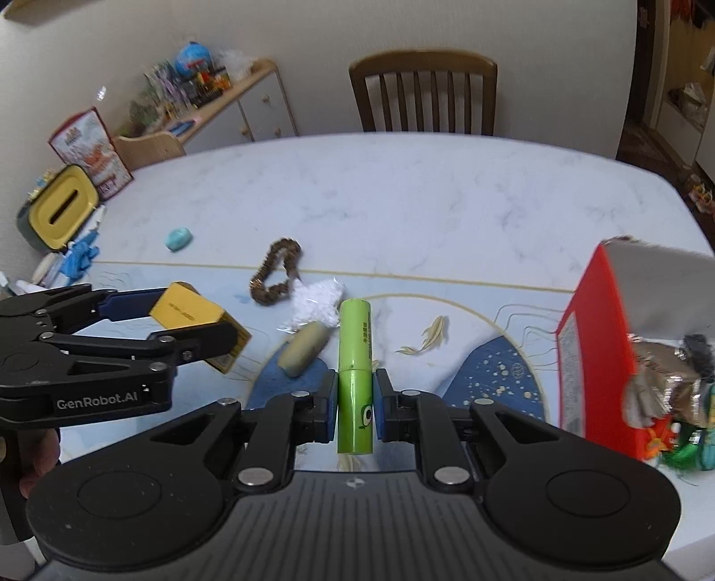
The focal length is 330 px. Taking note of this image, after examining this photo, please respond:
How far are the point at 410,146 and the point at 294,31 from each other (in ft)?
2.725

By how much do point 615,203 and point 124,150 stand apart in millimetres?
1007

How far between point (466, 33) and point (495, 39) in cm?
9.4

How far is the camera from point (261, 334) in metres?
0.309

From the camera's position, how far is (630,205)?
32.3 centimetres

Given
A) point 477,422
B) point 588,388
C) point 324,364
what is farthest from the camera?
point 324,364

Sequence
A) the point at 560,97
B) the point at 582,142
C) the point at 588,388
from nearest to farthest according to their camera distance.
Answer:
the point at 588,388 < the point at 560,97 < the point at 582,142

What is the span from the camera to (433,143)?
461 millimetres

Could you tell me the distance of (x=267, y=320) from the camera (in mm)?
318

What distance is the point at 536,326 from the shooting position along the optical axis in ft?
0.856

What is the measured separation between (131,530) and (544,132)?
52.67 inches

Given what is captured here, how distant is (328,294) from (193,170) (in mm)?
477

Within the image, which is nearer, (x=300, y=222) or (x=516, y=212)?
(x=516, y=212)

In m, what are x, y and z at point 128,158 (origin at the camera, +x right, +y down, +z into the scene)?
(-0.576, -0.360, 0.660)

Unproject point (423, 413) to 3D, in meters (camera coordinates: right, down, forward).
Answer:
(0.019, 0.031, 0.085)

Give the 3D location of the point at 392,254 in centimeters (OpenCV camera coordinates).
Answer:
(3.9, -4.5, 34.0)

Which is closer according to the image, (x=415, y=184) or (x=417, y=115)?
(x=415, y=184)

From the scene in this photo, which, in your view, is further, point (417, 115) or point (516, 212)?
point (417, 115)

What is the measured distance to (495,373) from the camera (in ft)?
0.805

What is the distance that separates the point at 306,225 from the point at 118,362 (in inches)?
12.33

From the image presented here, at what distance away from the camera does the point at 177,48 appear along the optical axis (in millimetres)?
849

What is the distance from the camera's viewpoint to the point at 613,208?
0.325 m

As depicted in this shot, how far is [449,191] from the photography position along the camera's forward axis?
386 mm
